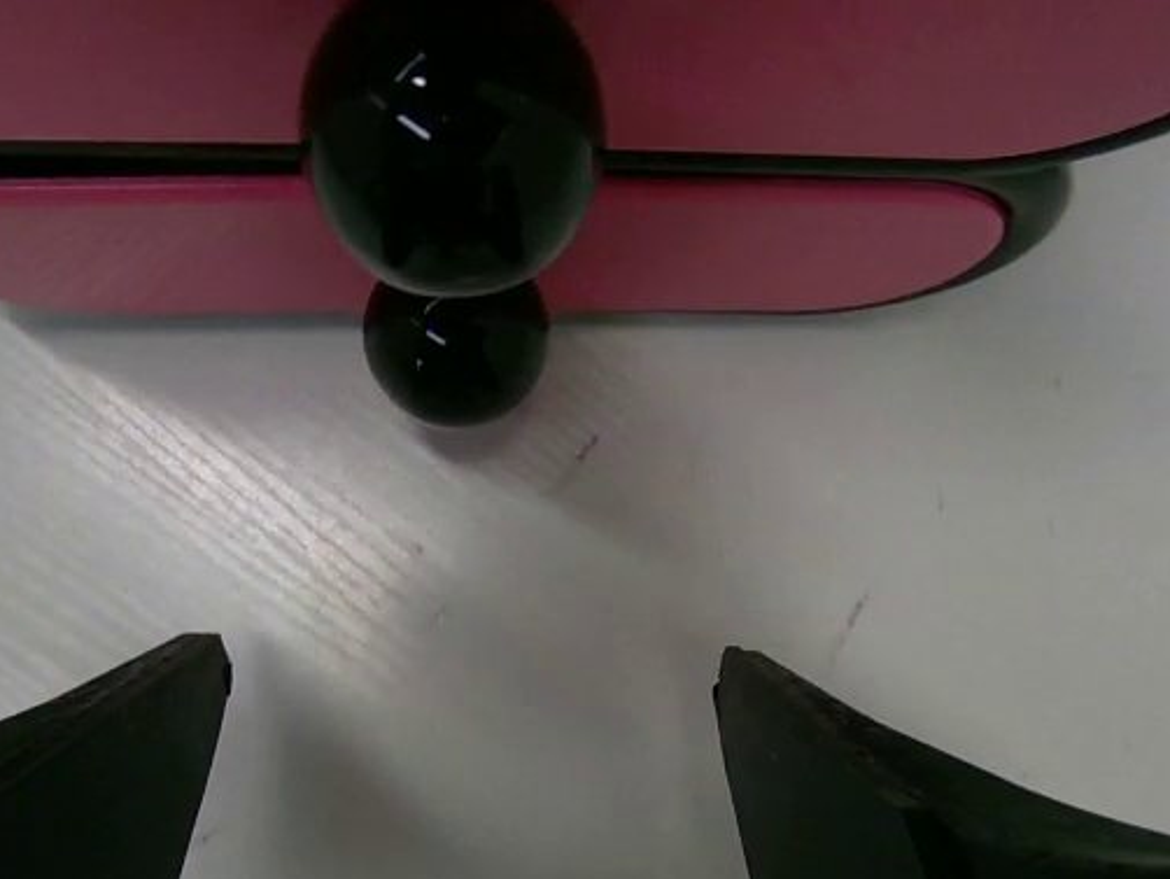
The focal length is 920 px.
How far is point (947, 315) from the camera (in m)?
0.188
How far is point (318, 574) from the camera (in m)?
0.179
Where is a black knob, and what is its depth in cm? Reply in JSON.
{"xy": [450, 108], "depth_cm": 8.3}
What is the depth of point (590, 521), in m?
0.182
